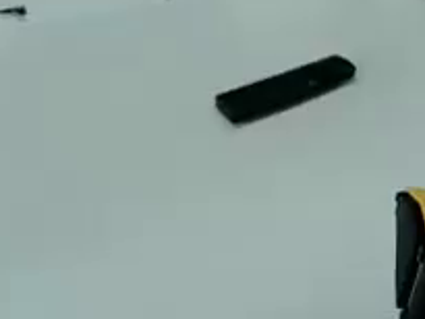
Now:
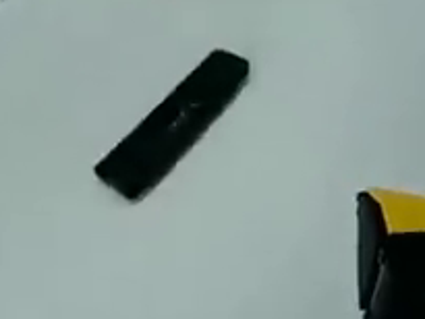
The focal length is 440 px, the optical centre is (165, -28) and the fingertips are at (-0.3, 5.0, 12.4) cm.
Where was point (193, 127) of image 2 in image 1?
[299, 96]
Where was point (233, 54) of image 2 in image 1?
[346, 61]
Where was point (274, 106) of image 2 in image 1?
[365, 104]
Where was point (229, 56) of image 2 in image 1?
[343, 61]
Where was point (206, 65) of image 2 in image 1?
[325, 61]
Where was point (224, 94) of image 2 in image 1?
[331, 83]
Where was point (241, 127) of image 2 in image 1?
[335, 108]
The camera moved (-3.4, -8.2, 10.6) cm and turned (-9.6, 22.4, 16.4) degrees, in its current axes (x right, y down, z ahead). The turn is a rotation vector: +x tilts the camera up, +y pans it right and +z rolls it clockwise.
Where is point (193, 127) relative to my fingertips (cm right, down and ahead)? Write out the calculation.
Match in image 1: (299, 96)
Lens distortion: noticeable, but triangulation still works here
Corrected for the turn = (299, 96) rotated by (9.6, -22.4, -16.4) degrees = (141, 0)
Shift in y = 0 - 127 = -127 px
Pixels from centre = 0 - (-28) = 28 px
Depth = (focal length * move down - pixels from centre * move ahead) / shift = (440 * (-8.2) - 28 * 10.6) / (-127) = (-3608 - 296.8) / (-127) = -3904.8 / (-127) = 30.7 cm
Right of the camera ≈ 2.1 cm
Down from the camera ≈ 11.4 cm
From the fingertips = (right, down, depth) - fingertips = (2.1, 11.4, 30.7) - (-0.3, 5.0, 12.4) = (2.4, 6.4, 18.3) cm
Between the fingers? no
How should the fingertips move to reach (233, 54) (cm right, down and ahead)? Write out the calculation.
Match in image 1: (346, 61)
Lens distortion: noticeable, but triangulation still works here
Corrected for the turn = (346, 61) rotated by (9.6, -22.4, -16.4) degrees = (171, -44)
Shift in y = -44 - 54 = -98 px
Pixels from centre = -44 - (-28) = -16 px
Depth = (focal length * move down - pixels from centre * move ahead) / shift = (440 * (-8.2) - (-16) * 10.6) / (-98) = (-3608 - (-169.6)) / (-98) = -3438.4 / (-98) = 35.1 cm
Right of the camera ≈ 5.5 cm
Down from the camera ≈ 6.7 cm
From the fingertips = (right, down, depth) - fingertips = (5.5, 6.7, 35.1) - (-0.3, 5.0, 12.4) = (5.8, 1.7, 22.7) cm
Between the fingers? no
